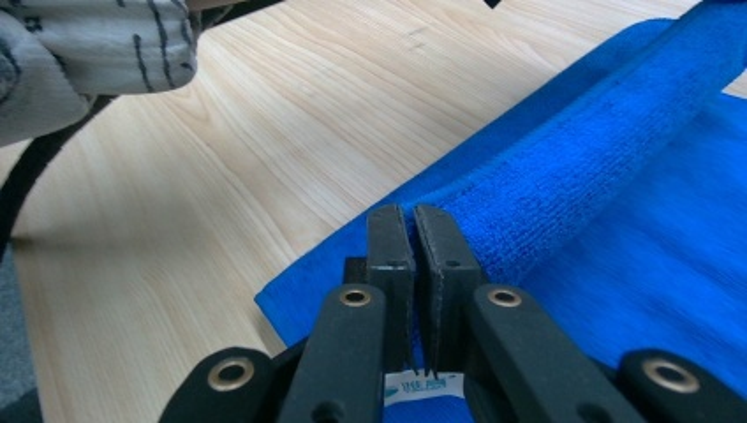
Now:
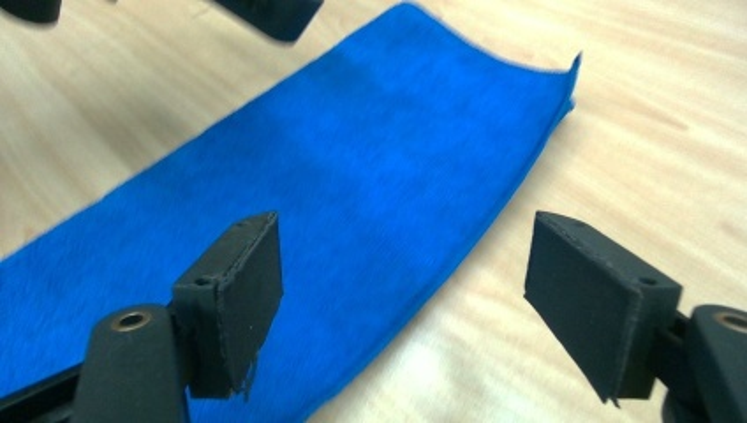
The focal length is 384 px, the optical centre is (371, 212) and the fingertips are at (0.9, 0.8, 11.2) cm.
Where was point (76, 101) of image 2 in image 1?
[323, 121]
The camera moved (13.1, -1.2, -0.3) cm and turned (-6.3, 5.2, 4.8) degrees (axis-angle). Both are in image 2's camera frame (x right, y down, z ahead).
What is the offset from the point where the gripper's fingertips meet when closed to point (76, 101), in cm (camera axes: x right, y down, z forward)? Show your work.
In image 1: (323, 121)
Lens distortion: small
Without the rotation = (323, 121) rotated by (6.3, -5.2, -4.8) degrees = (275, 79)
Shift in x = 275 − 76 = 199 px
Pixels from centre = 275 − 371 = -96 px
Depth = (focal length × move right − pixels from centre × move ahead) / shift = (384 × 13.1 − (-96) × (-0.3)) / 199 = (5030.4 − 28.8) / 199 = 5001.6 / 199 = 25.1 cm
Right of the camera ≈ -19.5 cm
Down from the camera ≈ -7.4 cm
Offset = (right, down, depth) − fingertips = (-19.5, -7.4, 25.1) − (0.9, 0.8, 11.2) = (-20.4, -8.2, 13.9) cm
Between the fingers? no
